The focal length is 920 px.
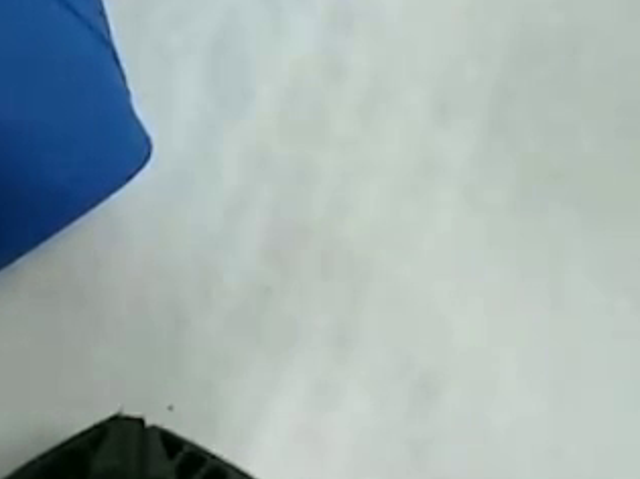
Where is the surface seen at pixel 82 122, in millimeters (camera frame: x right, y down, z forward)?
(-31, -16, 120)

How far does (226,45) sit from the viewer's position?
0.142 meters

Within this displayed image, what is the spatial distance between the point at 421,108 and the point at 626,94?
0.029m

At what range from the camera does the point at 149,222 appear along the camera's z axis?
13.8 centimetres

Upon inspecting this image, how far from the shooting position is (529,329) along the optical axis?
13.7 centimetres

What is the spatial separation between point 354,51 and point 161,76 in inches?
1.15

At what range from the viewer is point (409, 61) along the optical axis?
14.2 cm

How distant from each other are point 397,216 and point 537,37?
0.108ft

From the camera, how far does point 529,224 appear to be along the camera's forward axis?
0.456ft

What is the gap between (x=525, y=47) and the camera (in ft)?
0.468

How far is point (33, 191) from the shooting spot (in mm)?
119

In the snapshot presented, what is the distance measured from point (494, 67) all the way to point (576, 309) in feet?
0.122

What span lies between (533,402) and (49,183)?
0.244ft

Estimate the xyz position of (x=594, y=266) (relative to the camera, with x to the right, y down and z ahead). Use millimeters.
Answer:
(39, 4, 138)

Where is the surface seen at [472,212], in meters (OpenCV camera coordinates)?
(0.022, -0.004, 0.139)

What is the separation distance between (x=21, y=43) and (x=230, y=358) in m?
0.053

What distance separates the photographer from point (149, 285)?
0.137m

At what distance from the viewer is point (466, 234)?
0.139m
